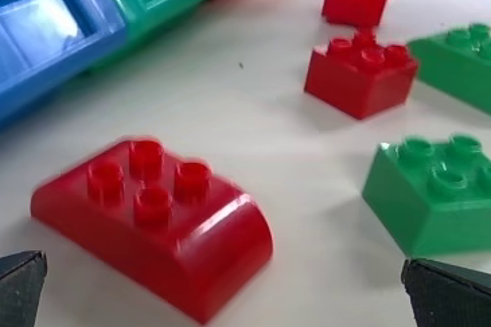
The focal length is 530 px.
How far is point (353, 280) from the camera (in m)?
0.14
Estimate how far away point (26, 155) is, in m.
0.18
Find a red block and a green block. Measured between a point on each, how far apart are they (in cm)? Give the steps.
Red block: at (172, 225), depth ≈ 12.7 cm
Green block: at (441, 198), depth ≈ 14.1 cm
Offset across the image ≈ 7.2 cm
Depth offset = 14.1 − 12.7 = 1.4 cm
Distance = √(offset across the image² + depth offset²) = √(7.2² + 1.4²) = 7.3 cm
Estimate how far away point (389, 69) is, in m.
0.20
